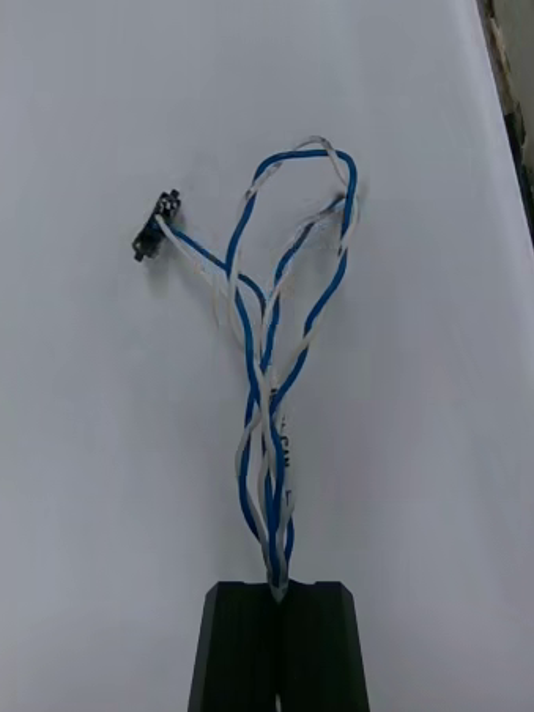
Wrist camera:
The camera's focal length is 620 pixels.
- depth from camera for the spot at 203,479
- That's 0.139 m.
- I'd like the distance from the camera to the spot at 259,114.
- Roughly 0.123 m from the viewpoint.
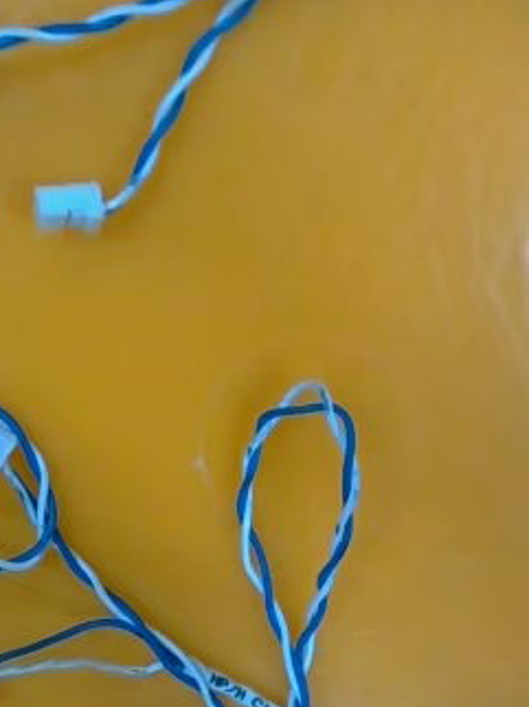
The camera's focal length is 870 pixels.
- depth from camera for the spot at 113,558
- That's 0.128 m.
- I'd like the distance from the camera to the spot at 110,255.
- Roughly 0.117 m from the viewpoint.
